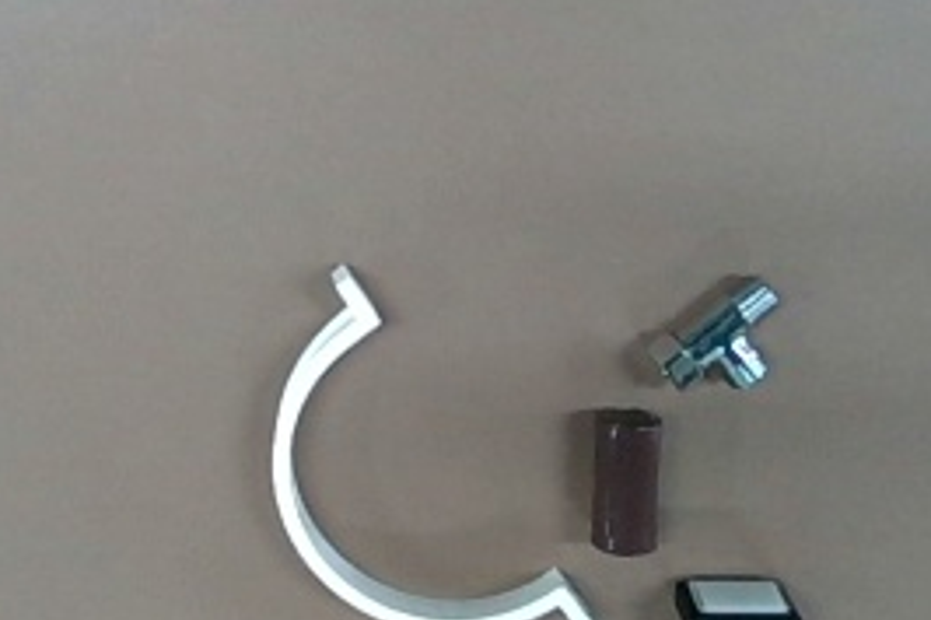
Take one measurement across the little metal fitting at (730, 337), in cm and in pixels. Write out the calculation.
True size: about 5.8 cm
Edge pixels: (676, 388), (774, 298)
Apparent size = sqrt((774 - 676)^2 + (388 - 298)^2) = 133 px
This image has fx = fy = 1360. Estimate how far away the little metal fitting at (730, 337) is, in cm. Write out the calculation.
Distance = focal length * true size / apparent size = 1360 * 5.8 / 133 = 59.3 cm
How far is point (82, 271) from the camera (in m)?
0.612
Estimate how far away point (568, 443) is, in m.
0.622
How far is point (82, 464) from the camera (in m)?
0.630
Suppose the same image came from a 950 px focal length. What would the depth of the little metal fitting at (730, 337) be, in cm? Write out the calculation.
Distance = focal length * true size / apparent size = 950 * 5.8 / 133 = 41.4 cm
